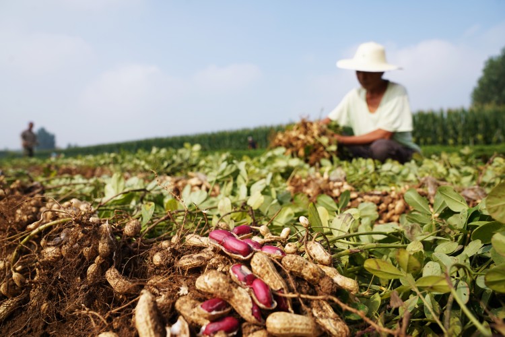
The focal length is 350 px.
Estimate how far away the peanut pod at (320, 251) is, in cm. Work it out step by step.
Endpoints: (307, 242), (329, 265)
Real span ≈ 2.5 cm
Span in pixels = sqrt((329 - 307)^2 + (265 - 242)^2) = 32 px
Distance = focal length * real span / span in pixels = 350 * 2.5 / 32 = 27.3 cm
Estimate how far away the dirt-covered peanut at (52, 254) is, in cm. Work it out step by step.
Endpoints: (41, 254), (61, 254)
Real span ≈ 1.9 cm
Span in pixels = 61 - 41 = 20 px
Distance = focal length * real span / span in pixels = 350 * 1.9 / 20 = 33.2 cm
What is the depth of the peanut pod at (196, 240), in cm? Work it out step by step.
Endpoints: (184, 240), (211, 243)
Real span ≈ 2.4 cm
Span in pixels = sqrt((211 - 184)^2 + (243 - 240)^2) = 27 px
Distance = focal length * real span / span in pixels = 350 * 2.4 / 27 = 31.1 cm
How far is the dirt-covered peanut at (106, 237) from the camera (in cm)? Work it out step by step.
Endpoints: (107, 221), (103, 257)
Real span ≈ 3.3 cm
Span in pixels = sqrt((107 - 103)^2 + (257 - 221)^2) = 36 px
Distance = focal length * real span / span in pixels = 350 * 3.3 / 36 = 32.1 cm
